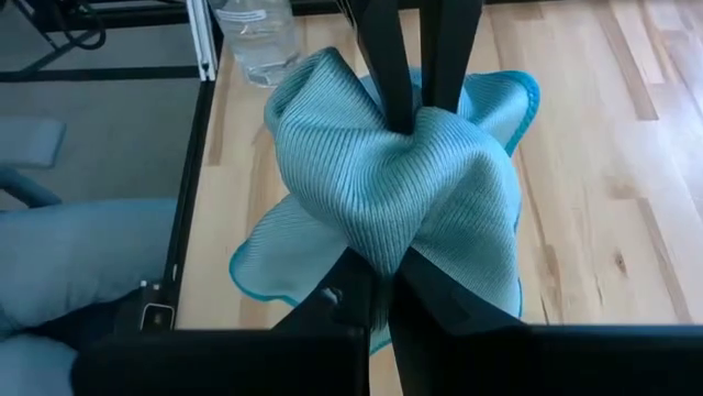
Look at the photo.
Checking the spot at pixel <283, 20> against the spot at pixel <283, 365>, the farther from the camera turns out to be the spot at pixel <283, 20>.
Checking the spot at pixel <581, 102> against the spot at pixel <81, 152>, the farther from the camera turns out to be the spot at pixel <81, 152>.
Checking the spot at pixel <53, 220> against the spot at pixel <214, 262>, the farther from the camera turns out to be the spot at pixel <53, 220>.
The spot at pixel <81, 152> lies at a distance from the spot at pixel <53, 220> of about 91 cm.
